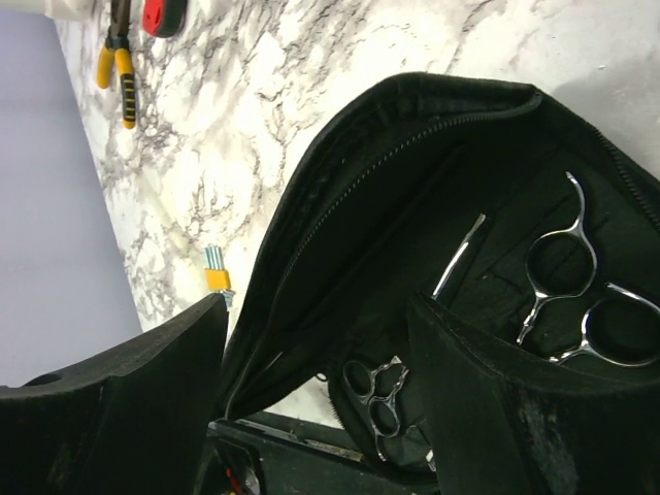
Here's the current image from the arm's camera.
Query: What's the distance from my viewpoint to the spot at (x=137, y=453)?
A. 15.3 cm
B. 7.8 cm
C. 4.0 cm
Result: B
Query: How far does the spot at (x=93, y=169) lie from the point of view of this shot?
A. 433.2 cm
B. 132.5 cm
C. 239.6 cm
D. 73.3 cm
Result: D
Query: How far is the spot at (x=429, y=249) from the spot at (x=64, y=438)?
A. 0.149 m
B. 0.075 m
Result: A
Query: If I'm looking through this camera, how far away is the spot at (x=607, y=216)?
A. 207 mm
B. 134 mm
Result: B
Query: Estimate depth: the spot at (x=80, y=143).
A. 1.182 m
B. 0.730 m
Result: B
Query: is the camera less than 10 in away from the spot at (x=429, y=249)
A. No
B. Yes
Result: B
